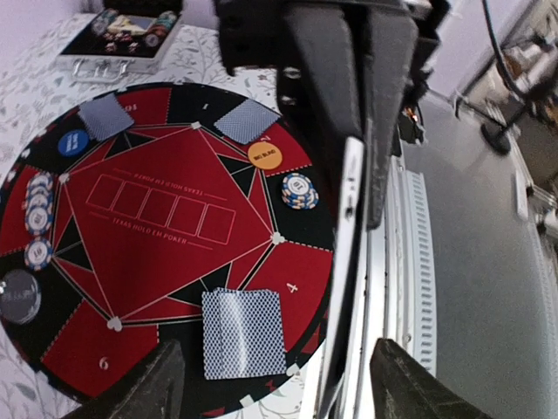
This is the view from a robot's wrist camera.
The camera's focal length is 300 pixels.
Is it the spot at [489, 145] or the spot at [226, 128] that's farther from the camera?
The spot at [489, 145].
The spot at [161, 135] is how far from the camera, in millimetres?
390 mm.
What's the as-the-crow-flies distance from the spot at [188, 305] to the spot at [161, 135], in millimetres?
237 mm.
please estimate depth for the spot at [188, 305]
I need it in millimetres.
287 mm.
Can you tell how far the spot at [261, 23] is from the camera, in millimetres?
95 mm.
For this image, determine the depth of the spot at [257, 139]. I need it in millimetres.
426 mm.
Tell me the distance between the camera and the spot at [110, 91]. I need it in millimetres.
413 mm.
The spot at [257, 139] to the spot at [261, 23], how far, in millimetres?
333 mm.
